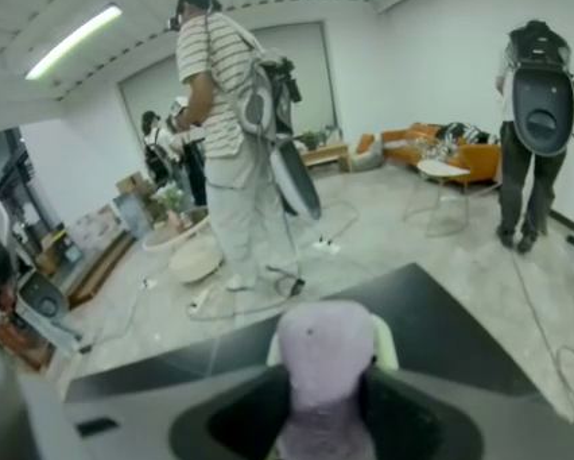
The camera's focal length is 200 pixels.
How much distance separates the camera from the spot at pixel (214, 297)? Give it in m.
about 1.440 meters
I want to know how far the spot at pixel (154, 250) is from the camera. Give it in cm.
about 145.0 centimeters
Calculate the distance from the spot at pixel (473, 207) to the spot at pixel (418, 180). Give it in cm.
about 97.3 centimeters
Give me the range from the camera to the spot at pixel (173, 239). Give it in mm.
about 1436 millimeters
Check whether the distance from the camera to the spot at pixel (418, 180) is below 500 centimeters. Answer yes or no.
yes
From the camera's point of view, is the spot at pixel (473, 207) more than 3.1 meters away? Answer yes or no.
no
